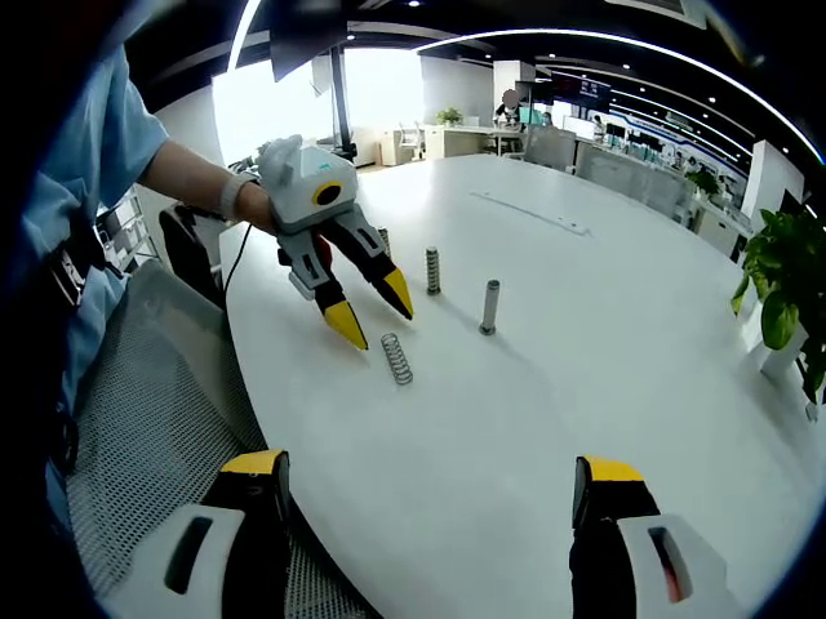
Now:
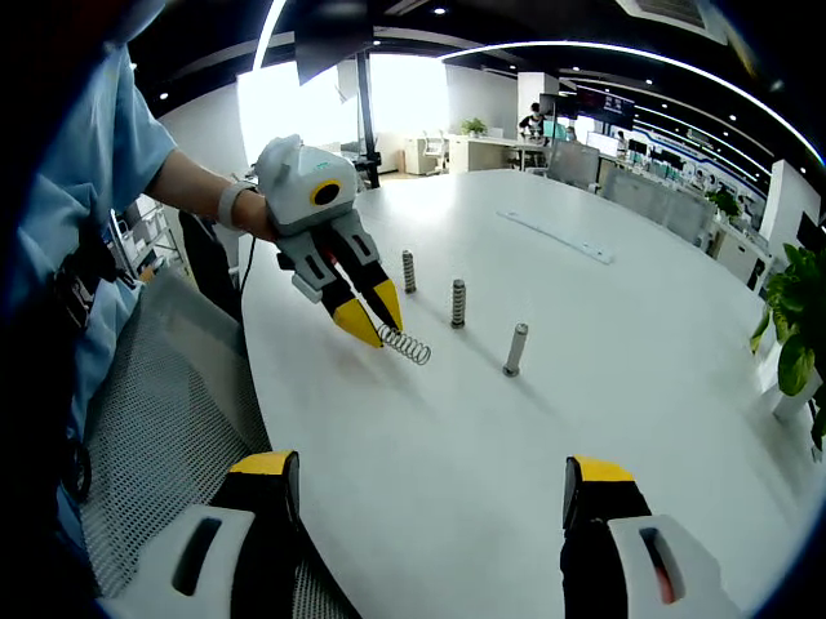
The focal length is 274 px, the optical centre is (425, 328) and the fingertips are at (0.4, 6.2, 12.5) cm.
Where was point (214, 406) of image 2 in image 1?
[200, 391]
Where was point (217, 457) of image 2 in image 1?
[203, 439]
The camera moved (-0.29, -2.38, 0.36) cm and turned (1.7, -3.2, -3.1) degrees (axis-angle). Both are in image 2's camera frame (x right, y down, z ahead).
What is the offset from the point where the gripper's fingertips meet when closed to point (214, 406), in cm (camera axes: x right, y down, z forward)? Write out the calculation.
Match in image 1: (200, 391)
Lens distortion: too large to triangulate
Depth by eye ~ 22.6 cm
Right of the camera ~ -23.1 cm
Down from the camera ~ 8.6 cm
Offset = (right, down, depth) - fingertips = (-23.1, 8.6, 22.6) - (0.4, 6.2, 12.5) = (-23.5, 2.4, 10.1) cm
Between the fingers? no
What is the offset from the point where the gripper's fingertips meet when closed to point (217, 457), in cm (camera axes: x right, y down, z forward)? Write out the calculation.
Match in image 1: (203, 439)
Lens distortion: too large to triangulate
Depth by eye ~ 17.6 cm
Right of the camera ~ -19.0 cm
Down from the camera ~ 11.8 cm
Offset = (right, down, depth) - fingertips = (-19.0, 11.8, 17.6) - (0.4, 6.2, 12.5) = (-19.4, 5.6, 5.1) cm
Between the fingers? no
